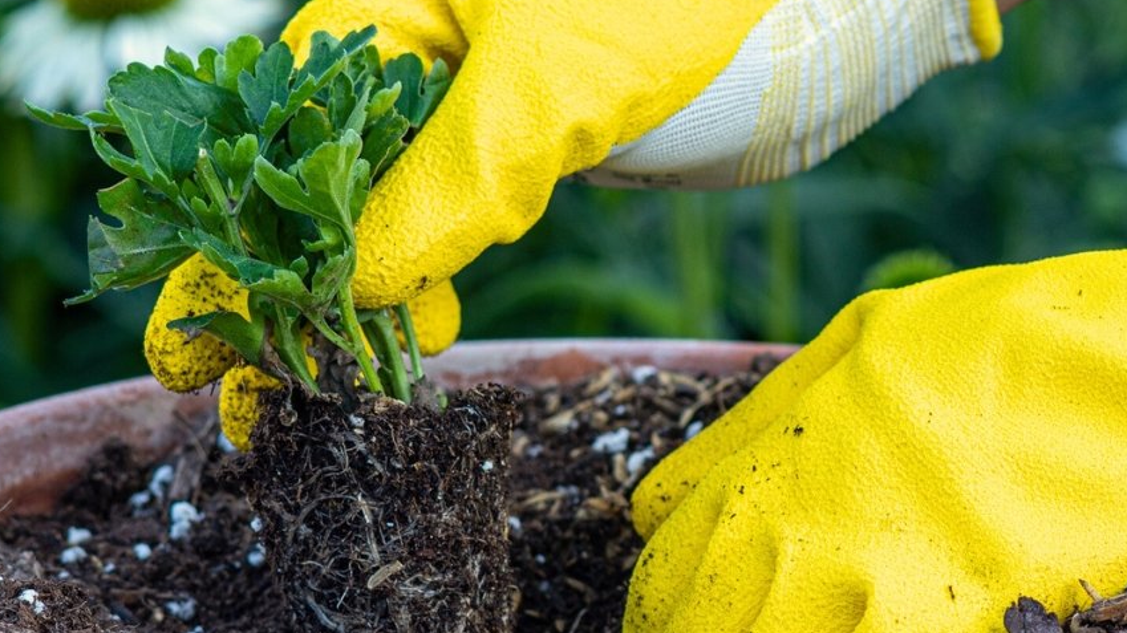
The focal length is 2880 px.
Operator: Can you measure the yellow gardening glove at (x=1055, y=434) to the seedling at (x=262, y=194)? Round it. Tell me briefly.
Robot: Roughly 21 centimetres in a straight line.
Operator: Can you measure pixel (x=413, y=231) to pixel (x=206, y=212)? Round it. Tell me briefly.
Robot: Roughly 6 centimetres in a straight line.
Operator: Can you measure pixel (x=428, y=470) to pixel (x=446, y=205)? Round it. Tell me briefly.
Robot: Roughly 7 centimetres in a straight line.
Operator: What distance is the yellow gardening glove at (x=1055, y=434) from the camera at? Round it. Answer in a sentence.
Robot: The depth is 73 centimetres.
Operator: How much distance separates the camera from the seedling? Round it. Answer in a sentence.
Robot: It's about 69 centimetres away.
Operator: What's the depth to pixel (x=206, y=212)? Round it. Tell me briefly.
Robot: Looks like 67 centimetres.
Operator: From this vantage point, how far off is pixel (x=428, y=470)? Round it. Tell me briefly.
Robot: 71 centimetres.
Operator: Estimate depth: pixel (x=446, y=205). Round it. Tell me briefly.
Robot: Estimated at 71 centimetres.
